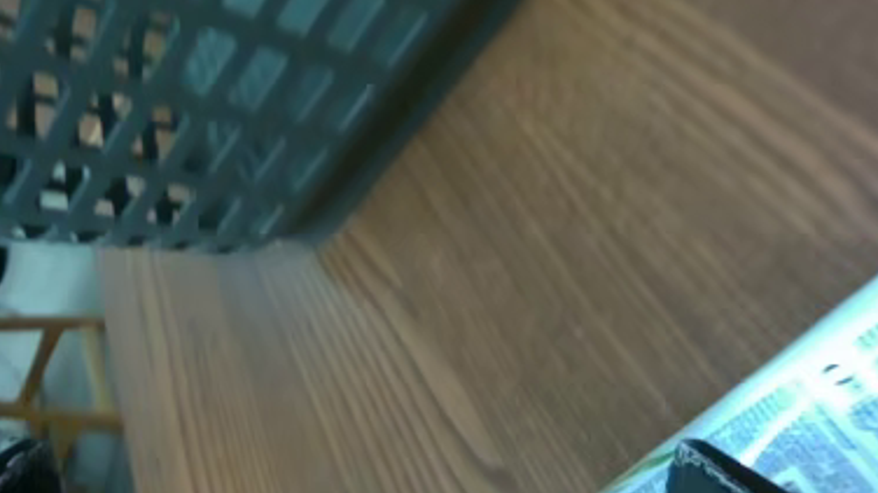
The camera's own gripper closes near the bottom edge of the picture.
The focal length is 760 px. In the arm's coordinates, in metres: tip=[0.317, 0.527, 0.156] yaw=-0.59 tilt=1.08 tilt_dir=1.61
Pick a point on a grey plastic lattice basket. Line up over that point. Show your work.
Grey plastic lattice basket: at (129, 22)
Spot straight below the gripper: (829, 486)
Offset right in the picture ≈ -0.128 m
Offset up in the picture ≈ 0.138 m
Picture right, in the arm's axes = (cos(yaw), sin(yaw)) = (cos(-0.59), sin(-0.59)) = (0.831, -0.556)
Picture up, in the arm's axes = (-sin(yaw), cos(yaw)) = (0.556, 0.831)
Move = offset right × picture right + offset up × picture up = -0.128 × (0.831, -0.556) + 0.138 × (0.556, 0.831) = (-0.030, 0.186) m
Target = tip + move = (0.317, 0.527) + (-0.030, 0.186) = (0.287, 0.713) m
Length of the move = √((-0.030)² + 0.186²) = 0.188 m
Lined up already (within 0.02 m)? 0.188 ≥ 0.02, so no
